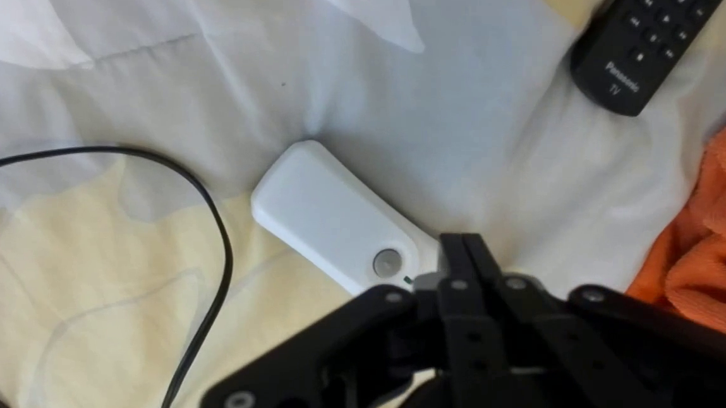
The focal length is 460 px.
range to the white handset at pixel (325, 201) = 21.7 centimetres.
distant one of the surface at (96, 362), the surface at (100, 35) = The surface at (96, 362).
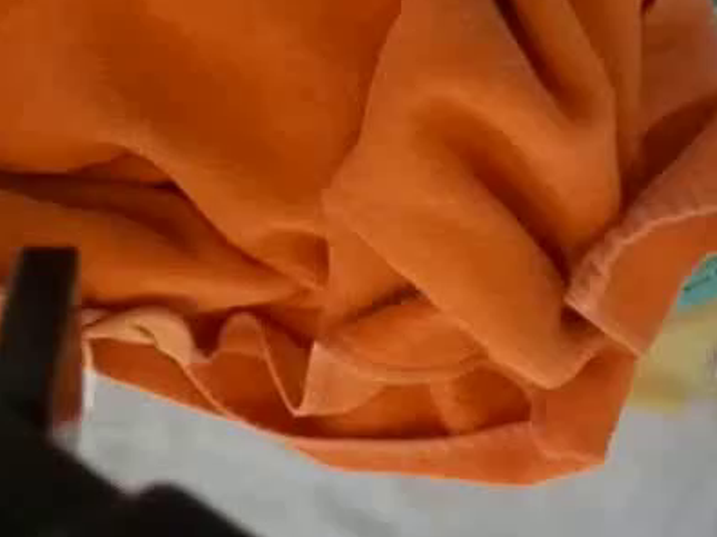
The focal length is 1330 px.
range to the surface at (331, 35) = 42.1 centimetres.
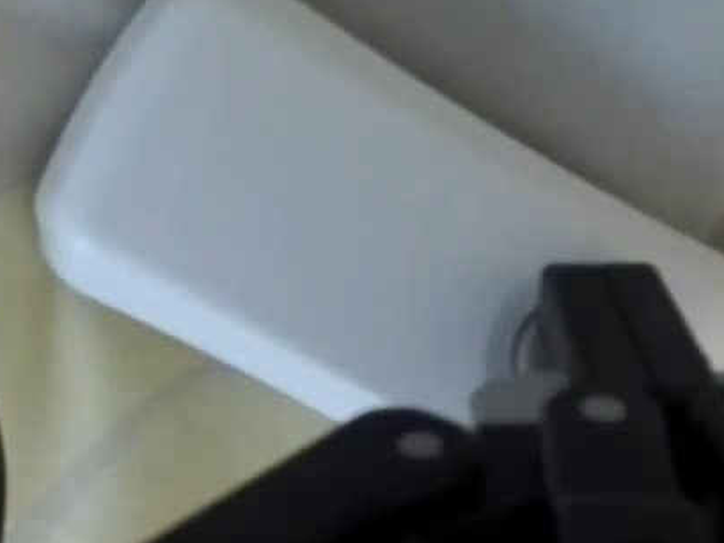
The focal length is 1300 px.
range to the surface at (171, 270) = 16.4 centimetres.
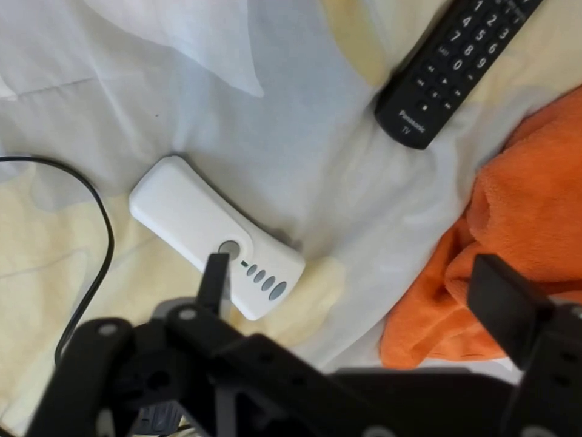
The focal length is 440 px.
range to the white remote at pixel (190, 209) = 27.8 centimetres.
